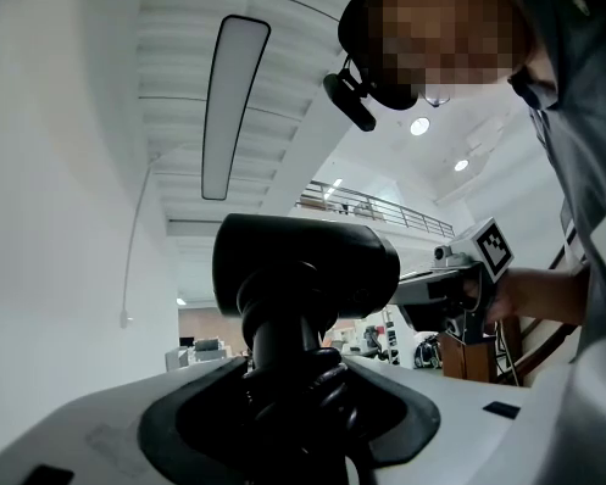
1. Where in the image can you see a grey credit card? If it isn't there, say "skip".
skip
2. Roughly how far is the spot at pixel (133, 346) from the spot at pixel (213, 210) in the actual scene?
1.40 meters
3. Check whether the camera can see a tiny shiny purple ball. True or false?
False
4. Which is nearer in depth, the spot at pixel (218, 138) or the long light panel? If it isn't there, say "skip".
The nearer one is the long light panel.
